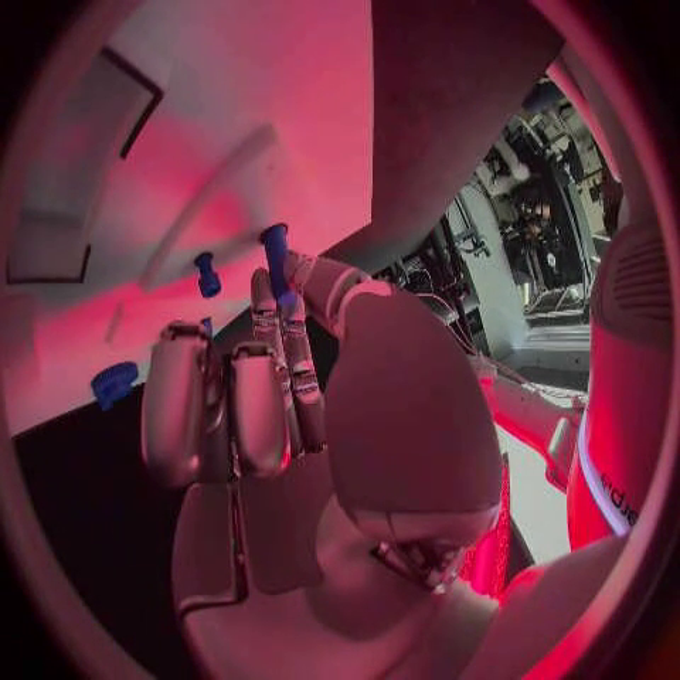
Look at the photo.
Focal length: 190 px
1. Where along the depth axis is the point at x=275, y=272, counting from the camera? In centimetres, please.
approx. 12.0 cm
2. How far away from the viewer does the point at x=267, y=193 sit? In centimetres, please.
approx. 9.1 cm
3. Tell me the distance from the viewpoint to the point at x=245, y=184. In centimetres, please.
approx. 7.6 cm
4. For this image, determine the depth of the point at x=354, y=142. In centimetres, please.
approx. 9.1 cm
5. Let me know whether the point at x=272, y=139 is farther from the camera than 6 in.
no
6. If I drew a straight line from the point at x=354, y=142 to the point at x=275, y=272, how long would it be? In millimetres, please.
approx. 84 mm
